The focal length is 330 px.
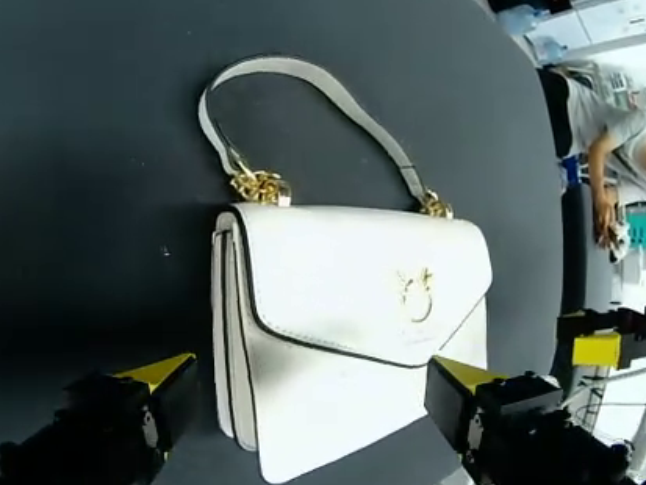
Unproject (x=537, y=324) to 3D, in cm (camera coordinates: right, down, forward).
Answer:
(36.3, 13.6, 46.3)

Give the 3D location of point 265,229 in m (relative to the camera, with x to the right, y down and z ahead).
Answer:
(-0.025, -0.006, 0.143)

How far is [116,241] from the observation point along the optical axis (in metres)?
0.144

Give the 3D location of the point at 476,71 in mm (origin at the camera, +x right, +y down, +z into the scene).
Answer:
(205, -228, 365)

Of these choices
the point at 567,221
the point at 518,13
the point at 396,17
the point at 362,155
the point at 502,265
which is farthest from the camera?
the point at 518,13

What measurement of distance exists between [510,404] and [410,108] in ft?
0.868

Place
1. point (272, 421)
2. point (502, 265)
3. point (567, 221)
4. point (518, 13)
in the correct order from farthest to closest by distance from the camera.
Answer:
1. point (518, 13)
2. point (567, 221)
3. point (502, 265)
4. point (272, 421)

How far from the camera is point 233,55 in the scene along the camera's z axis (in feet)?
0.595

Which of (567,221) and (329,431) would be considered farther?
(567,221)

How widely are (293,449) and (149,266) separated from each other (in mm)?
116

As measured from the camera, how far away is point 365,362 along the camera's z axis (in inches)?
6.39

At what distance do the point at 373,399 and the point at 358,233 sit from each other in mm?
92

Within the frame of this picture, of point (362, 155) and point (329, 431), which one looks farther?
point (362, 155)

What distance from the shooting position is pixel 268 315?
0.133m

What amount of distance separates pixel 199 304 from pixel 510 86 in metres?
0.548

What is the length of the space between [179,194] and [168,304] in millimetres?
58

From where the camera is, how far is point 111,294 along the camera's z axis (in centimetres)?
14.1

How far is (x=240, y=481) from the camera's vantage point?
0.567ft

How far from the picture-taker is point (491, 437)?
0.064 metres

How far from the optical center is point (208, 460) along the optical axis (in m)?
0.163

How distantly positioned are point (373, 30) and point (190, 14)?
16.5 cm

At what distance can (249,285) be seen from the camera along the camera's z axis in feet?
0.440

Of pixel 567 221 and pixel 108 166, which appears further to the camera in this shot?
pixel 567 221
